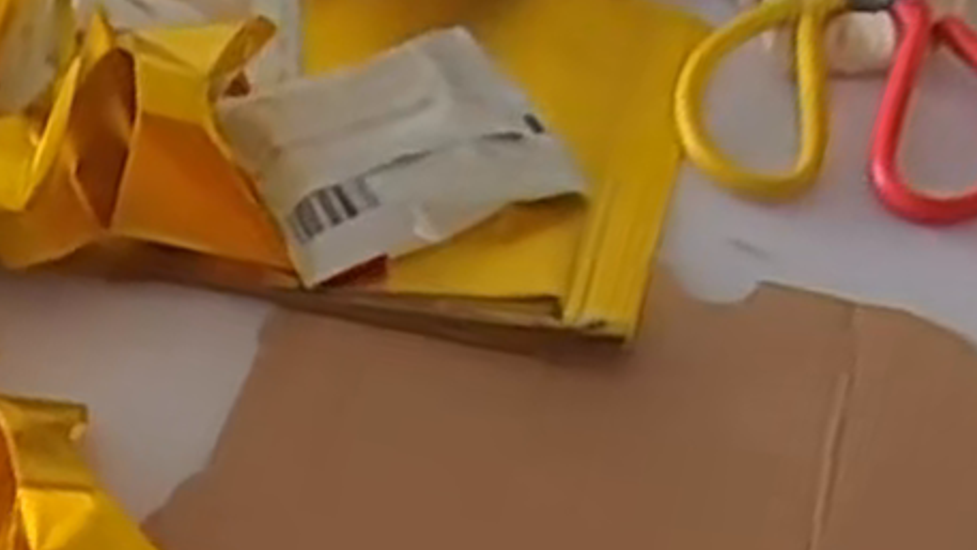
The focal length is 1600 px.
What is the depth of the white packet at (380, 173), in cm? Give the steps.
Edge pixels: (261, 197), (531, 105)
Actual span ≈ 10.3 cm
Apparent span = sqrt((531 - 261)^2 + (197 - 105)^2) = 285 px
Depth = focal length * actual span / apparent span = 1600 * 10.3 / 285 = 57.8 cm
